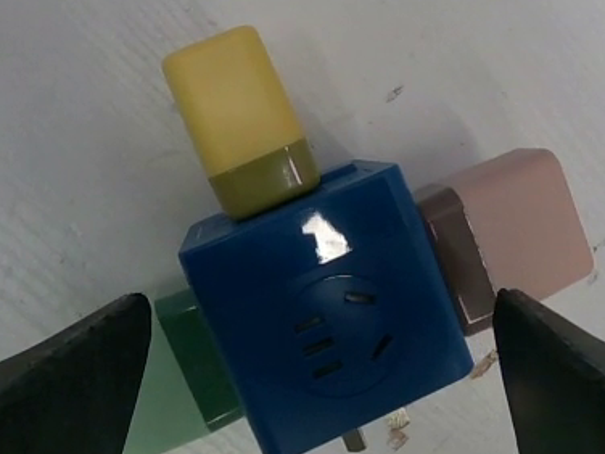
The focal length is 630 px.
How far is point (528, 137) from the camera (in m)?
0.22
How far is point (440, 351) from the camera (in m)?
0.16
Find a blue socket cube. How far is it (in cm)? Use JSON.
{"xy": [324, 300], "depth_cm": 15.1}
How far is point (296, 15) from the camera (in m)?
0.20
